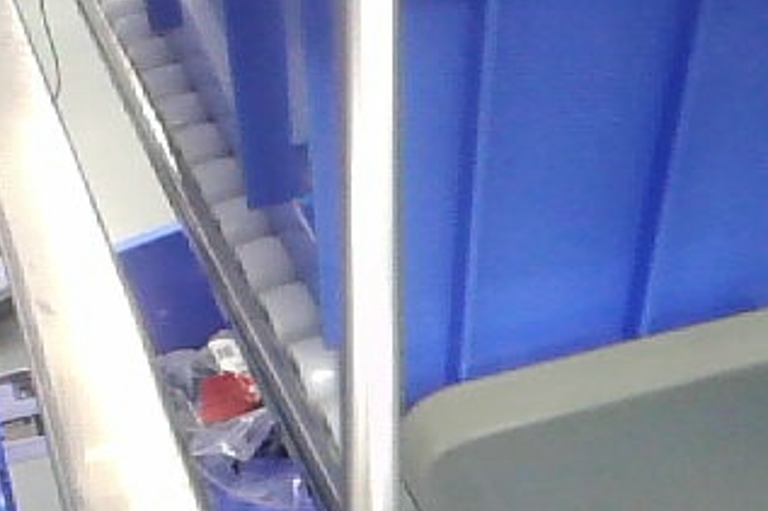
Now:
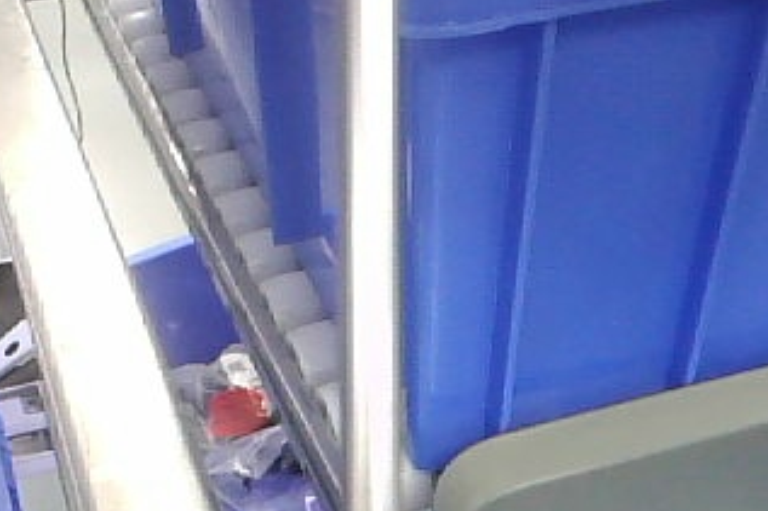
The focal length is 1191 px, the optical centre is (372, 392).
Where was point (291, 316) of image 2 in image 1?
[265, 278]
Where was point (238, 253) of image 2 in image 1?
[214, 219]
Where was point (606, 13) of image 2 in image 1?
out of view
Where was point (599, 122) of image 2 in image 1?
[546, 74]
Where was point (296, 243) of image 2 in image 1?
[269, 208]
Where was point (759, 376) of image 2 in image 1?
[710, 327]
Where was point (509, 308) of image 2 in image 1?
[465, 257]
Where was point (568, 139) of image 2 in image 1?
[516, 91]
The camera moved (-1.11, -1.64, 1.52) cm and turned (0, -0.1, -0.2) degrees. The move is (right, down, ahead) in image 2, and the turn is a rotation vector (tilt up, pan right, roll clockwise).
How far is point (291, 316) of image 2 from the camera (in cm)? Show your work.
Same point in image 1: (265, 278)
Lens distortion: small
Corrected for the turn = (265, 278) rotated by (0, 0.1, 0.2) degrees = (267, 278)
Disparity in y = 278 − 316 = -38 px
Pixels from centre = 278 − 392 = -114 px
Depth = (focal length × move down − pixels from centre × move ahead) ÷ disparity = (1191 × (-1.64) − (-114) × 1.52) ÷ (-38) = (-1953.24 − (-173.28)) ÷ (-38) = -1779.96 ÷ (-38) = 46.8 cm
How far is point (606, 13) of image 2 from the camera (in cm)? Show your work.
Same point in image 1: out of view, so can't triangulate
Depth ≈ 29.9 cm
